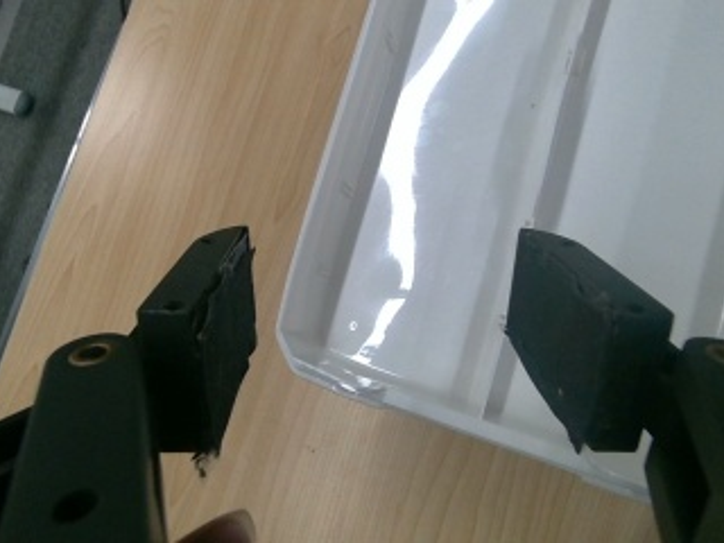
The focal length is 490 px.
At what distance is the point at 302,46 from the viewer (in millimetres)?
378

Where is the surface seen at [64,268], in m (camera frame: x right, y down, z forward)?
(-0.256, -0.003, 0.415)

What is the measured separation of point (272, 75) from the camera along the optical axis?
0.38 meters

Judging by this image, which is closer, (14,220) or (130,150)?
(130,150)

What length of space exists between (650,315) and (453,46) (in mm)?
184

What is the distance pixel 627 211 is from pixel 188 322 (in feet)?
0.58

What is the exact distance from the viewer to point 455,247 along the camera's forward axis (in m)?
0.21

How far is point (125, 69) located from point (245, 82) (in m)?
0.13

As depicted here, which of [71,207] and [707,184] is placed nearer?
[707,184]

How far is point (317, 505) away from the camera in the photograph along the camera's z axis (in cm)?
32.4

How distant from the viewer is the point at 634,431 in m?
0.08

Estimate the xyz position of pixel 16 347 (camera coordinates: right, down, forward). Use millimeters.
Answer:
(-299, 66, 416)

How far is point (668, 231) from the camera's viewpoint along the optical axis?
18.6 centimetres

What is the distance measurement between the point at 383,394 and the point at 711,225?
0.14 metres

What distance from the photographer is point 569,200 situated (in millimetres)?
199

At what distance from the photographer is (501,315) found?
0.20 metres

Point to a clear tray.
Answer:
(598, 193)
